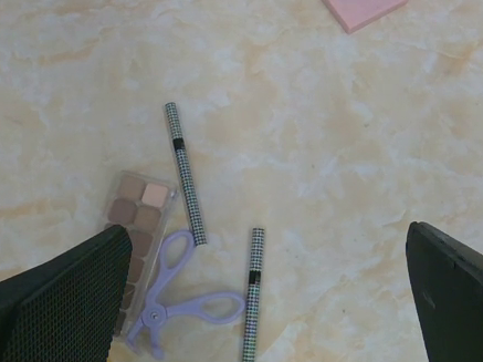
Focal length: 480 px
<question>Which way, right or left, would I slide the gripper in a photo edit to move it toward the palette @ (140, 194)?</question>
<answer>Left.</answer>
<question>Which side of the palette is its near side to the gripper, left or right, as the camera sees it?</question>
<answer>Right.</answer>
